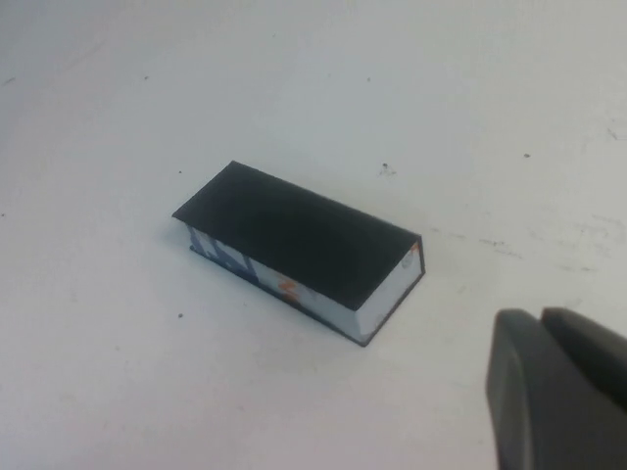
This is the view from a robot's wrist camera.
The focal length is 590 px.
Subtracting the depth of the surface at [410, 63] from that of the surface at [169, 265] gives -9 cm.
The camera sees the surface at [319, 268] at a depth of 36 cm.
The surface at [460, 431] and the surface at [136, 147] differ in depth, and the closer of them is the surface at [460, 431].
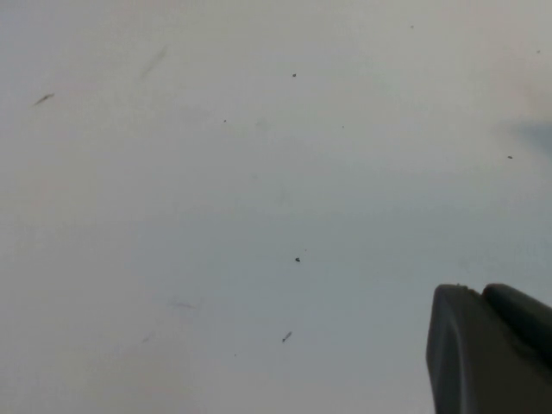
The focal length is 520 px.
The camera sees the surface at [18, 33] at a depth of 44 cm.
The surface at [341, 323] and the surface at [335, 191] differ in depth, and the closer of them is the surface at [341, 323].
